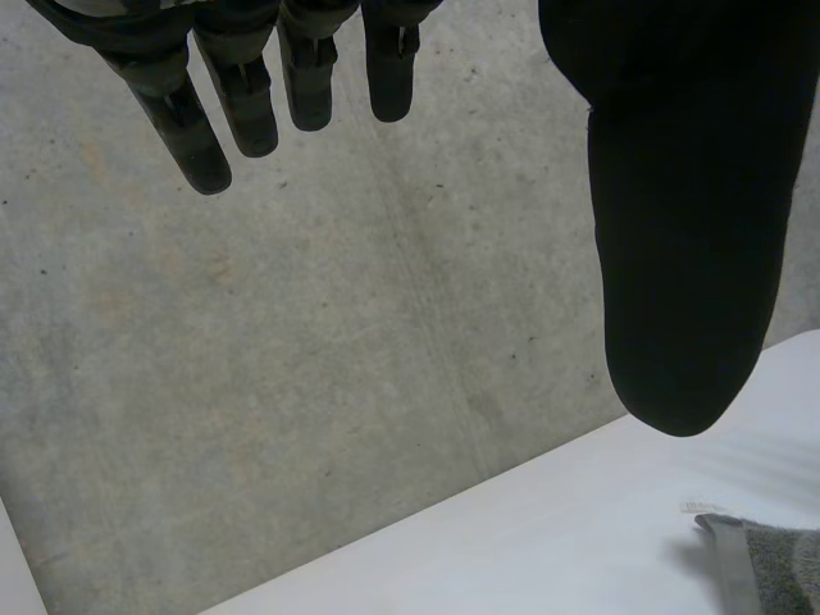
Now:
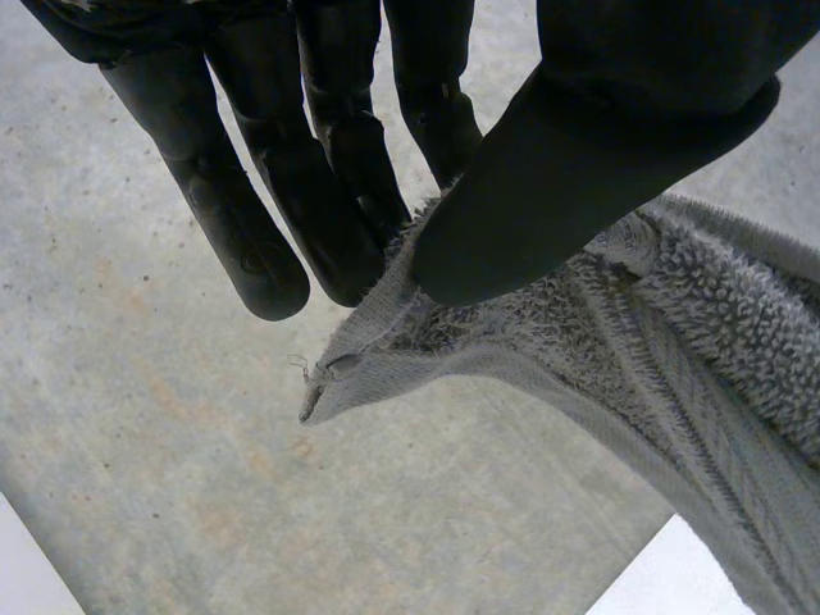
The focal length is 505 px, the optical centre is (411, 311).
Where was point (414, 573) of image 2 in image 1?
[283, 420]
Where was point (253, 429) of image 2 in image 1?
[174, 228]
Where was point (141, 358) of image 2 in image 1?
[79, 108]
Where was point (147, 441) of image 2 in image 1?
[59, 196]
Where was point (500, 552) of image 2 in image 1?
[370, 432]
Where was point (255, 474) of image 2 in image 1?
[161, 272]
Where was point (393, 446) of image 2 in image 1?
[308, 299]
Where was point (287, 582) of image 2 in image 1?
[158, 383]
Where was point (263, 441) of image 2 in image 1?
[180, 243]
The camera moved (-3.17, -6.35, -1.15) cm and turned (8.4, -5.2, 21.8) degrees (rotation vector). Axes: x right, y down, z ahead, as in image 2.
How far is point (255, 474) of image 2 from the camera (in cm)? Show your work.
Match in image 1: (161, 272)
Lens distortion: small
Without the rotation = (161, 272) rotated by (-8.4, 5.2, -21.8) degrees = (229, 429)
Parallax in y = 429 − 474 = -45 px
Pixels from centre = 429 − 311 = 118 px
Depth = (focal length × move down − pixels from centre × move ahead) ÷ parallax = (505 × (-6.35) − 118 × (-1.15)) ÷ (-45) = (-3206.75 − (-135.7)) ÷ (-45) = -3071.05 ÷ (-45) = 68.2 cm
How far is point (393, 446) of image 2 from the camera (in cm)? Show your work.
Match in image 1: (308, 299)
Lens distortion: small
Without the rotation = (308, 299) rotated by (-8.4, 5.2, -21.8) degrees = (370, 402)
Parallax in y = 402 − 446 = -44 px
Pixels from centre = 402 − 311 = 91 px
Depth = (focal length × move down − pixels from centre × move ahead) ÷ parallax = (505 × (-6.35) − 91 × (-1.15)) ÷ (-44) = (-3206.75 − (-104.65)) ÷ (-44) = -3102.1 ÷ (-44) = 70.5 cm
